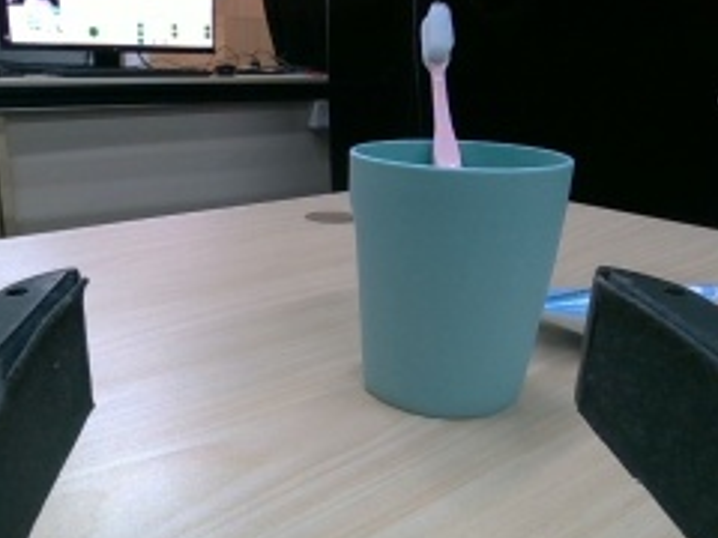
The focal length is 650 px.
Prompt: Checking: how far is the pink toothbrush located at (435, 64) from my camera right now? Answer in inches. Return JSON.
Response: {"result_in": 12.3}

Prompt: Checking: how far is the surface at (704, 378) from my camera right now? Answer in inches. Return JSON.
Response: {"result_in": 3.1}

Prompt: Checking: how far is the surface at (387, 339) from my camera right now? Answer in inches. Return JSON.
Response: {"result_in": 10.4}

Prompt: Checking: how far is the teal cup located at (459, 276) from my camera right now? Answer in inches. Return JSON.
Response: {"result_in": 9.5}

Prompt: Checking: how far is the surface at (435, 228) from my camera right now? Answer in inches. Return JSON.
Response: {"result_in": 9.3}

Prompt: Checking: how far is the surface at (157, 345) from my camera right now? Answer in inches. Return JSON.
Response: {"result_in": 12.3}

